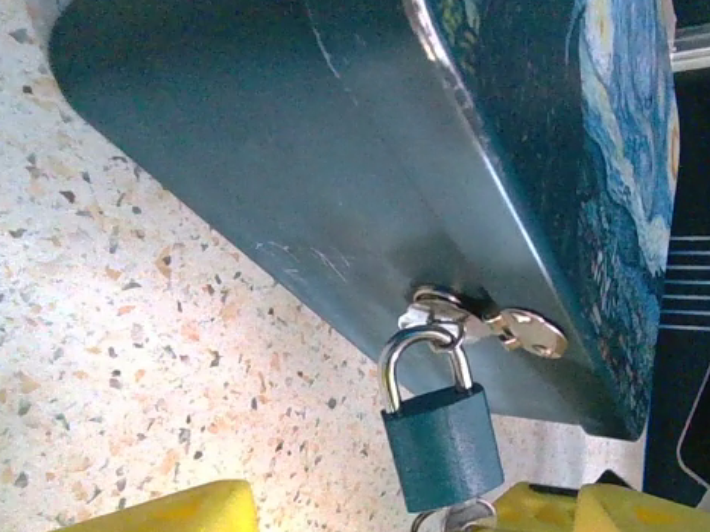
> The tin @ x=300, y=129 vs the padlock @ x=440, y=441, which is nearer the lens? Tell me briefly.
The tin, I think.
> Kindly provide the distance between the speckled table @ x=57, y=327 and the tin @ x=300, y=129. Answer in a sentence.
That's roughly 57 mm.
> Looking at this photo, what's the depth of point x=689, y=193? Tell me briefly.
Looks like 703 mm.
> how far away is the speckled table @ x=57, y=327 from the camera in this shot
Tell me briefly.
Looks like 109 mm.
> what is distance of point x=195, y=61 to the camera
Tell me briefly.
87 mm from the camera.
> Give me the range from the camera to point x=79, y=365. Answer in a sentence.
The depth is 112 mm.
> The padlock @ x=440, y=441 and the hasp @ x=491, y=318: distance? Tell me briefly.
approx 29 mm
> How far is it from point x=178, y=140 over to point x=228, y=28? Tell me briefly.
~30 mm
